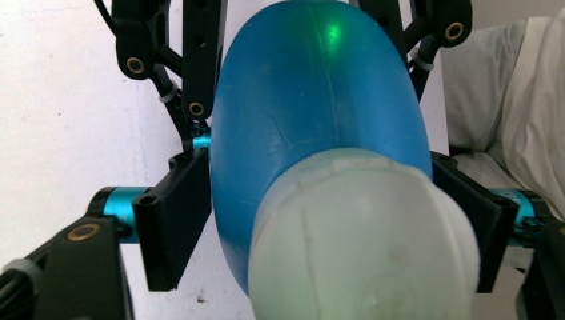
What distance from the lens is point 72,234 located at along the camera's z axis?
6.7 cm

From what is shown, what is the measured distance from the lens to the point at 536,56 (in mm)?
379

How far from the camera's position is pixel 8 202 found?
281mm

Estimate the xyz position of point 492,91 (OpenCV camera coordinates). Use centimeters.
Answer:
(28.9, -9.5, 39.6)

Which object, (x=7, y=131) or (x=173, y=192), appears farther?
(x=7, y=131)

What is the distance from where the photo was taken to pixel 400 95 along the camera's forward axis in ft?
0.233

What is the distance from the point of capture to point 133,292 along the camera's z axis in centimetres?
28.1

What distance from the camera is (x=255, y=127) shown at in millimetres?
67

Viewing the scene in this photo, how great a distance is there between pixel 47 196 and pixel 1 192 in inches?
1.71

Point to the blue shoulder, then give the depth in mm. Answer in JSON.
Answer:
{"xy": [313, 100], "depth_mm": 65}

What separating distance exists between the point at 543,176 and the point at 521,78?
0.132 meters

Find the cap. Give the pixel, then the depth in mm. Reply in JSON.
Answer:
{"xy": [360, 246], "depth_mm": 46}

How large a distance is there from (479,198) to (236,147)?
0.205ft

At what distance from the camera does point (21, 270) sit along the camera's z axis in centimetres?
6.2

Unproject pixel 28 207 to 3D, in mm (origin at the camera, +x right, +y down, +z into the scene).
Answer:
(-249, 46, 281)

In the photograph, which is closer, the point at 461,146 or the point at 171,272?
the point at 171,272

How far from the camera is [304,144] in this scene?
0.210ft

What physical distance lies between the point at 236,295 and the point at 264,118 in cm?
26.3

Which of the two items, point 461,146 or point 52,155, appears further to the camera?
point 461,146
